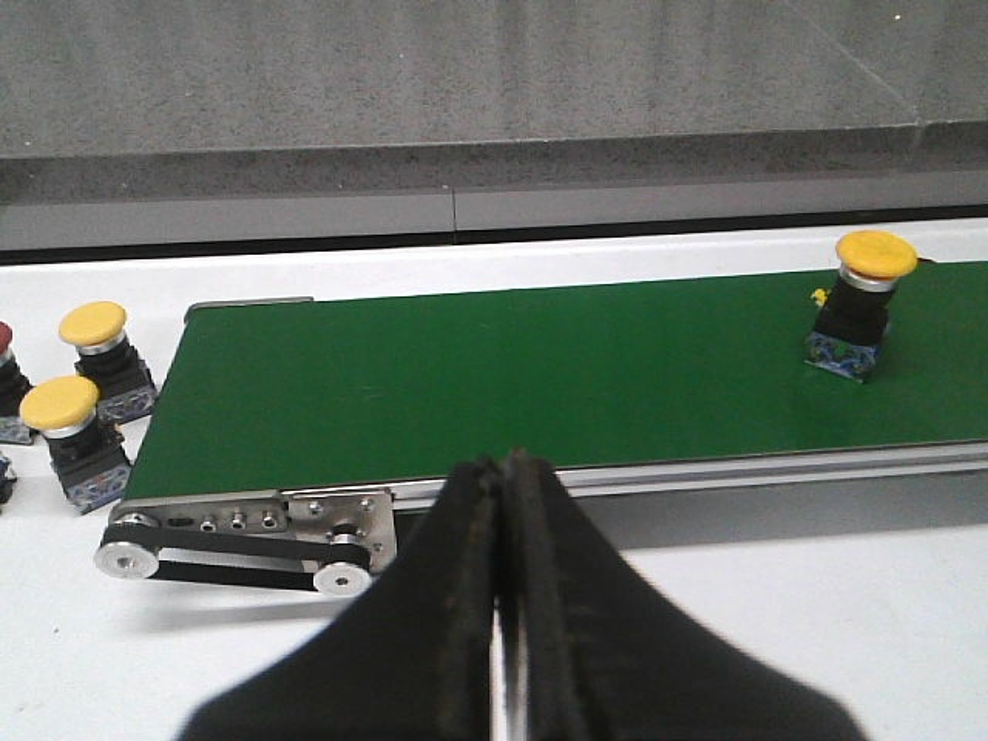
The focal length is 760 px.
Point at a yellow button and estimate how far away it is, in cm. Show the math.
Location: (883, 255)
Opposite edges: (839, 254), (916, 254)
Size in pixels = 916 - 839 = 77 px
True size ≈ 3.7 cm
Distance from the camera = focal length · true size / size in pixels = 760 · 3.7 / 77 = 36.5 cm
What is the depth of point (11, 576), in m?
0.408
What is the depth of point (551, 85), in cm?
67.2
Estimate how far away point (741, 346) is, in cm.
44.0
